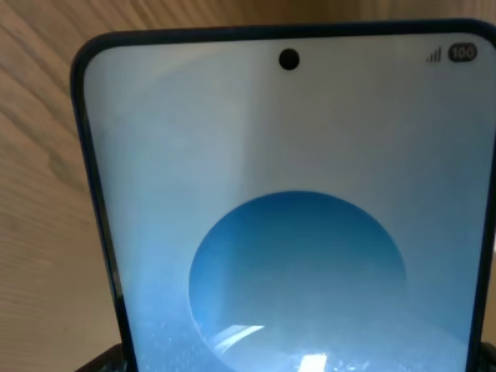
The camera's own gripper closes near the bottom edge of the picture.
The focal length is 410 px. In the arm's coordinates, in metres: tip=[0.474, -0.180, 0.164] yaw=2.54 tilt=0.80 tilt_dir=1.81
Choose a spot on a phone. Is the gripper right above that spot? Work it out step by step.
Phone: pixel (295, 144)
Spot straight below the gripper: (290, 368)
Gap right in the picture ≈ 0.017 m
Gap up in the picture ≈ 0.047 m
Picture right, in the arm's axes = (cos(yaw), sin(yaw)) = (cos(2.54), sin(2.54)) = (-0.824, 0.566)
Picture up, in the arm's axes = (-sin(yaw), cos(yaw)) = (-0.566, -0.824)
Move = gap right × picture right + gap up × picture up = 0.017 × (-0.824, 0.566) + 0.047 × (-0.566, -0.824) = (-0.041, -0.029) m
New position = tip + move = (0.474, -0.180) + (-0.041, -0.029) = (0.433, -0.209) m
Length of the move = √((-0.041)² + (-0.029)²) = 0.050 m
Lined up (within 0.02 m)? 0.050 ≥ 0.02, so no
